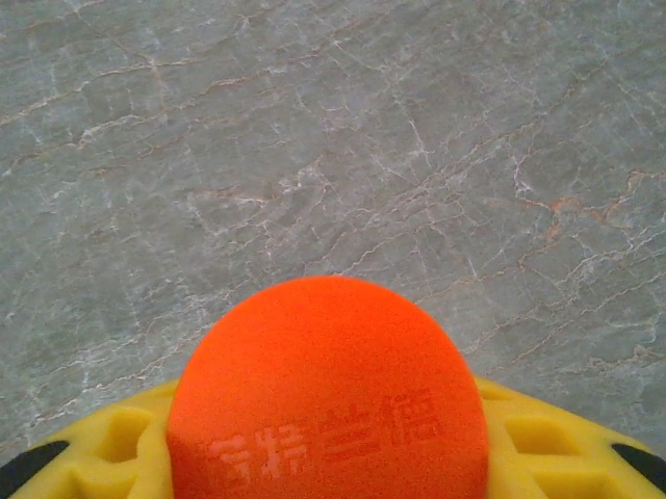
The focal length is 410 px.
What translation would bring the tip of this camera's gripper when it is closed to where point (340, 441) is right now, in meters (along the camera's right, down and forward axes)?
(0.000, -0.006, -0.032)

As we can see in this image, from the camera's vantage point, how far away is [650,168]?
22.8 cm

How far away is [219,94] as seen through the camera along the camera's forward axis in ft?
0.847

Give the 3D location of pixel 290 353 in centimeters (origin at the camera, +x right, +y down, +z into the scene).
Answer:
(-0.7, 1.7, 6.5)

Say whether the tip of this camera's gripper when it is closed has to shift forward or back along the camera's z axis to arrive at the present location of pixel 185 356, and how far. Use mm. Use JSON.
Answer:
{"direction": "forward", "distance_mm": 115}

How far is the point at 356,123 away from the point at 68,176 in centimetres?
17.8

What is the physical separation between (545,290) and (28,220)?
0.293 m

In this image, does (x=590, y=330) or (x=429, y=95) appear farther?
(x=429, y=95)

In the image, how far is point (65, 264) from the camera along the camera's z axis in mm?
227

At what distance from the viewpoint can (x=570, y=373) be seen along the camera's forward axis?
0.196 meters

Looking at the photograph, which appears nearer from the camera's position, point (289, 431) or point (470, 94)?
point (289, 431)

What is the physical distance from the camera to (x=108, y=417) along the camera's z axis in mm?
70

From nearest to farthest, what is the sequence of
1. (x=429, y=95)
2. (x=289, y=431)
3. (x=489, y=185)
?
(x=289, y=431), (x=489, y=185), (x=429, y=95)

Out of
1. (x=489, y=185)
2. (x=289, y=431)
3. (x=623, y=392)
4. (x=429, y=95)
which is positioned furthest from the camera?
(x=429, y=95)

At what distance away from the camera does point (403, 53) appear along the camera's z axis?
0.261 meters

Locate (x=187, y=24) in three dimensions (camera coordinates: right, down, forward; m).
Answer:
(-0.103, -0.153, 0.278)

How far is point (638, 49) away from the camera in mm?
253

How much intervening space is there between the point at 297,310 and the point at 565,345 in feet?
0.601

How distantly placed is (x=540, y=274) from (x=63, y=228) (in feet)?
0.878

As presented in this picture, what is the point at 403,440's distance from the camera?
65 mm

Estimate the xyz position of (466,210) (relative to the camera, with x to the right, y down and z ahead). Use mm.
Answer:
(72, -20, 225)

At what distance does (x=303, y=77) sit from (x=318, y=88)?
1.4 centimetres

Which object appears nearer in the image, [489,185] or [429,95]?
[489,185]

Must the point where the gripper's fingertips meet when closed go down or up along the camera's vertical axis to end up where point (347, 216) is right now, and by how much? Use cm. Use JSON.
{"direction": "up", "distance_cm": 5.2}

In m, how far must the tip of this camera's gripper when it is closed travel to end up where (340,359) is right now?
0.033

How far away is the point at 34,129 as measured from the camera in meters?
0.257

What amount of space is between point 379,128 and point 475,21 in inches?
4.11
